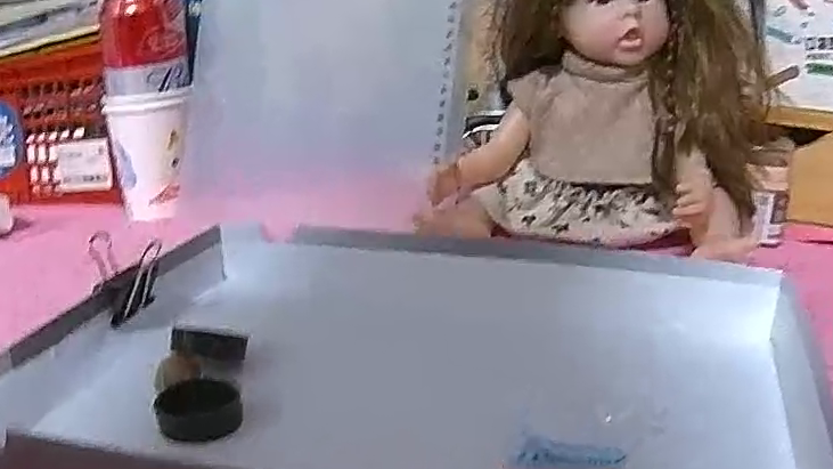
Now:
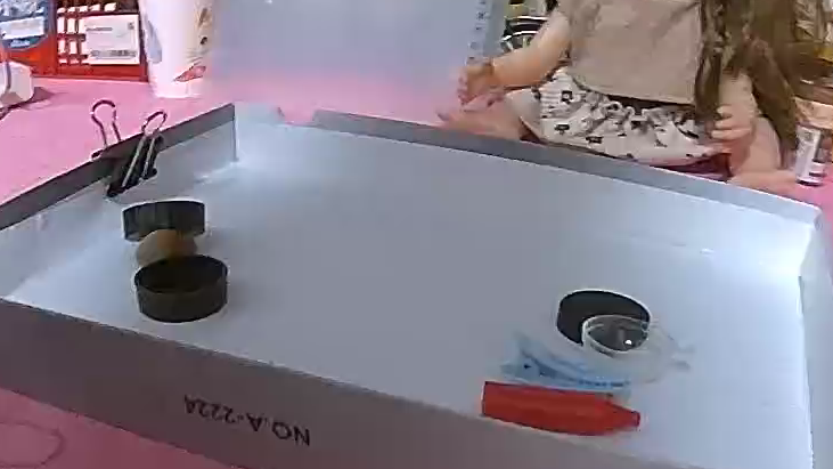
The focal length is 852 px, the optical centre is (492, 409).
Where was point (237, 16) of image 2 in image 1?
[206, 136]
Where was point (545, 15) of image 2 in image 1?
[502, 110]
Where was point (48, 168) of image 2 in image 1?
[48, 301]
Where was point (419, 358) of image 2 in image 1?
[432, 458]
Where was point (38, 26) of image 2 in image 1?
[8, 156]
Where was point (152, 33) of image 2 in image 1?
[124, 158]
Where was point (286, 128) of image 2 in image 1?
[271, 245]
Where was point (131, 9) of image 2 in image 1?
[100, 134]
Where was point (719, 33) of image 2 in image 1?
[670, 112]
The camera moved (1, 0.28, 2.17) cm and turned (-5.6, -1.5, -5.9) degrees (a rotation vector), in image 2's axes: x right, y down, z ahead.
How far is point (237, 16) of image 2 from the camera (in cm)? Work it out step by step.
Same point in image 1: (206, 136)
Lens distortion: too large to triangulate
Depth by eye ≈ 55.8 cm
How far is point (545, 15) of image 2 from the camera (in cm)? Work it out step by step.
Same point in image 1: (502, 110)
Lens distortion: too large to triangulate
Depth by eye ≈ 51.8 cm
